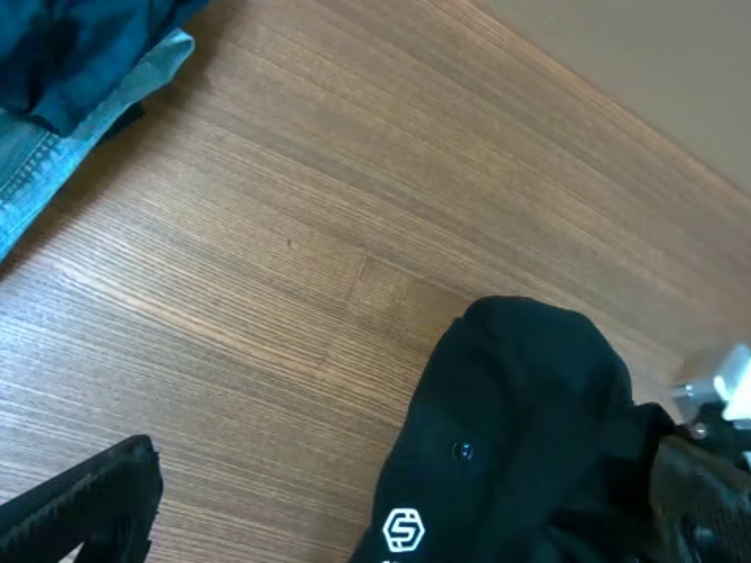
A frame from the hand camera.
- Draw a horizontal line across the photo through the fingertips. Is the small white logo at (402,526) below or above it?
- In the photo, the small white logo at (402,526) is below the fingertips.
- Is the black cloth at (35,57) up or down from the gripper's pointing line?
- The gripper should go up.
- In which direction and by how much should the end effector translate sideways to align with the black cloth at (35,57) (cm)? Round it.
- Best guess: 18 centimeters left.
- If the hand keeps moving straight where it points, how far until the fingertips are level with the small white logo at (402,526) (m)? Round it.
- 0.12 meters along the approach axis.
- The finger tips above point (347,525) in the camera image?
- Yes.
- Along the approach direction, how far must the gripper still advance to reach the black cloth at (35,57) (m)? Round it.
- Around 0.19 meters to go.
